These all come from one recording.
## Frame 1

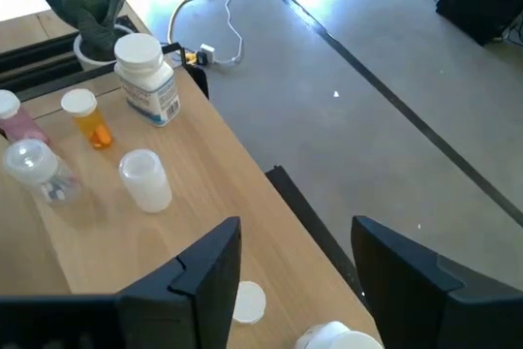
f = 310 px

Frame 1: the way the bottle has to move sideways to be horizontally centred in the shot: right.
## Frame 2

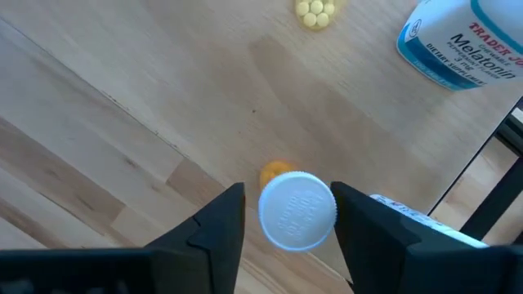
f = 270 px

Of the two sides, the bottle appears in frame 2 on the right.
